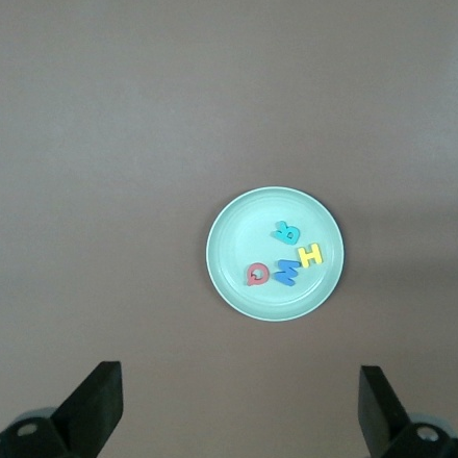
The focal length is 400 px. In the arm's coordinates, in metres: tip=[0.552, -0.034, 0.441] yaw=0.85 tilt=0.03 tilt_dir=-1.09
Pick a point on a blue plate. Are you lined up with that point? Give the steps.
Blue plate: pixel (276, 247)
Going straight down, the gripper lands at: (263, 240)
Error right in the picture ~ 0.019 m
Error up in the picture ~ -0.010 m
Picture right, in the arm's axes = (cos(yaw), sin(yaw)) = (cos(0.85), sin(0.85)) = (0.660, 0.751)
Picture up, in the arm's axes = (-sin(yaw), cos(yaw)) = (-0.751, 0.660)
Move = error right * picture right + error up * picture up = 0.019 * (0.660, 0.751) + (-0.010) * (-0.751, 0.660) = (0.020, 0.008) m
Goal = tip + move = (0.552, -0.034) + (0.020, 0.008) = (0.572, -0.026) m
Distance to move = sqrt(0.020**2 + 0.008**2) = 0.022 m
Lined up (within 0.02 m)? 0.022 >= 0.02, so no
